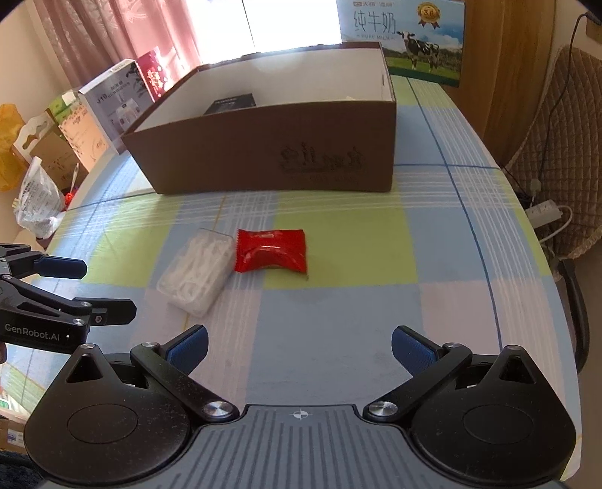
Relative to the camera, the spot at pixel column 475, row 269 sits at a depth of 9.3 inches.
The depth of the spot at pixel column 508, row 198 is 10.9 inches.
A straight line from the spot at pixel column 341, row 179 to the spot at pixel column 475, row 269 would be 7.0 inches long.
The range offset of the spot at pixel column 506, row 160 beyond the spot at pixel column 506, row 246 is 19.0 inches.
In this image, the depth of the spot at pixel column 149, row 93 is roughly 19.3 inches.
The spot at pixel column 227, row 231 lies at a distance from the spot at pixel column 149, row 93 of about 18.1 inches.
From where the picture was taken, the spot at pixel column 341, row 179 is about 12.1 inches away.
